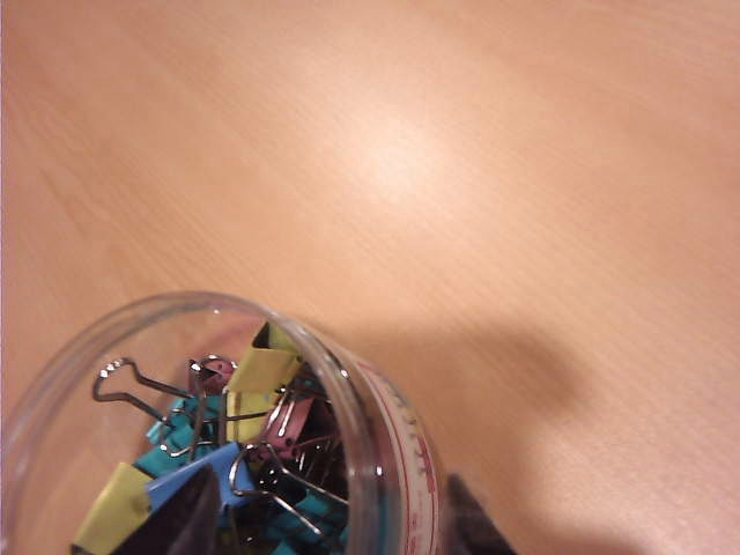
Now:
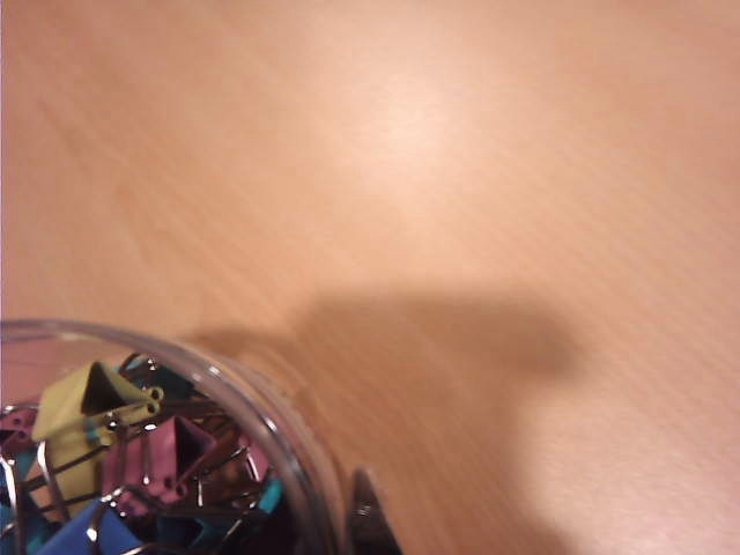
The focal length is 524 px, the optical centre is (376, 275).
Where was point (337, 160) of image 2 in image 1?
[297, 212]
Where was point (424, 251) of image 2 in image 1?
[370, 287]
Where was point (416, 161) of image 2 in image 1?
[363, 211]
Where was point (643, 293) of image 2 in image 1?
[545, 314]
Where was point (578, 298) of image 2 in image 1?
[494, 321]
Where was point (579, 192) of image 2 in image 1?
[494, 232]
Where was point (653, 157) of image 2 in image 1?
[552, 201]
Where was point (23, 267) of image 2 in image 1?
[31, 317]
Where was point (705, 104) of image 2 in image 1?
[593, 155]
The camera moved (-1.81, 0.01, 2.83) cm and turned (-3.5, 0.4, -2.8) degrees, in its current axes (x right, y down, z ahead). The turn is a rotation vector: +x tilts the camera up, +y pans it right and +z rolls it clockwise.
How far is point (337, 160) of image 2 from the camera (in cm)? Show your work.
In image 1: (297, 212)
Lens distortion: small
Corrected for the turn = (297, 212) rotated by (3.5, -0.4, 2.8) degrees = (296, 175)
Parallax in x = 296 - 337 = -41 px
Pixels from centre = 296 - 376 = -80 px
Depth = (focal length * move right - pixels from centre * move ahead) / parallax = (524 * (-1.81) - (-80) * 2.83) / (-41) = (-948.44 - (-226.4)) / (-41) = -722.04 / (-41) = 17.6 cm
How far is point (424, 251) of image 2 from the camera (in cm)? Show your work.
In image 1: (370, 287)
Lens distortion: small
Corrected for the turn = (370, 287) rotated by (3.5, -0.4, 2.8) degrees = (367, 255)
Parallax in x = 367 - 424 = -57 px
Pixels from centre = 367 - 376 = -9 px
Depth = (focal length * move right - pixels from centre * move ahead) / parallax = (524 * (-1.81) - (-9) * 2.83) / (-57) = (-948.44 - (-25.47)) / (-57) = -922.97 / (-57) = 16.2 cm
